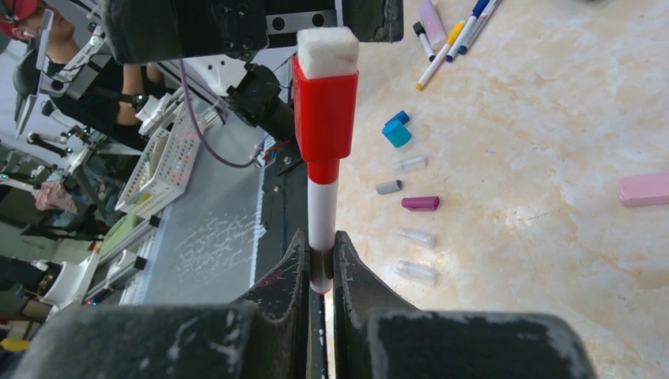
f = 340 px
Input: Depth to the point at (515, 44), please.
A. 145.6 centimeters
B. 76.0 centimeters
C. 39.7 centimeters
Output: C.
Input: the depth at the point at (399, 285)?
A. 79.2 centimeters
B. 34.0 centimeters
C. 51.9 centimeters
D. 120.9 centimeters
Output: B.
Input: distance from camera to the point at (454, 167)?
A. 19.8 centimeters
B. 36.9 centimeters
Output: B.
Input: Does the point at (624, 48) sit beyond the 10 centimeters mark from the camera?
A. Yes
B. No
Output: A.
